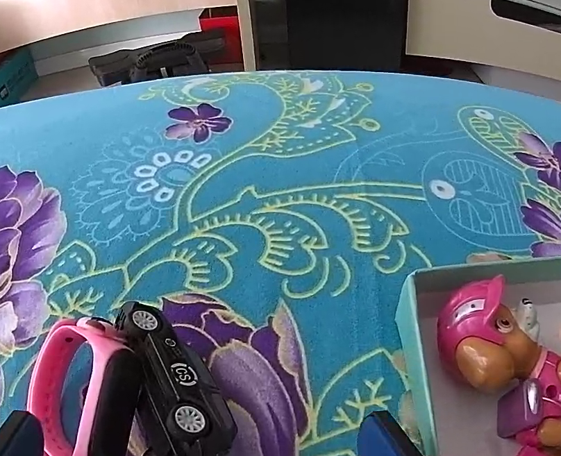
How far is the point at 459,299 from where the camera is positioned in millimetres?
144

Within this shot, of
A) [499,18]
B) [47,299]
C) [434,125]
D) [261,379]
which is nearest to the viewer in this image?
[261,379]

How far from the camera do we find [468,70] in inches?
52.35

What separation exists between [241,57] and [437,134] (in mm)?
1131

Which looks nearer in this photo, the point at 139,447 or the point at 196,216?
the point at 139,447

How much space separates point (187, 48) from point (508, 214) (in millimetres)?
879

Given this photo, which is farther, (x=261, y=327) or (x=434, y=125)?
(x=434, y=125)

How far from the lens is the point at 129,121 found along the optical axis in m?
0.282

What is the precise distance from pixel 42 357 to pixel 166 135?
0.542 ft

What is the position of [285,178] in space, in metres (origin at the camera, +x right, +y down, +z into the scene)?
(0.003, -0.027, 0.233)

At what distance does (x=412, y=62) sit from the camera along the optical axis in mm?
1261

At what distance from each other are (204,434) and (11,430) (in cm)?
5.8

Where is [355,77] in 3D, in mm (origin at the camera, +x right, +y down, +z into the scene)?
(61, -117, 314)

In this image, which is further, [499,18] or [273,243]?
[499,18]

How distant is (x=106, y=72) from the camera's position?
42.78 inches

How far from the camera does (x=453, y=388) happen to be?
0.488ft

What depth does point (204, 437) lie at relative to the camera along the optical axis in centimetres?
11.4

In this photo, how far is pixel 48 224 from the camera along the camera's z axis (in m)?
0.217

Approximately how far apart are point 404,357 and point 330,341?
31 millimetres

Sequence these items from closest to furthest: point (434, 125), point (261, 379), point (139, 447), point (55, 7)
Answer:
point (139, 447), point (261, 379), point (434, 125), point (55, 7)

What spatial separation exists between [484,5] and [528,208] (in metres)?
1.115

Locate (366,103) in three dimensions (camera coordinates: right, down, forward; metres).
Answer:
(0.062, -0.088, 0.286)

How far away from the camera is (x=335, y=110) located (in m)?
0.278
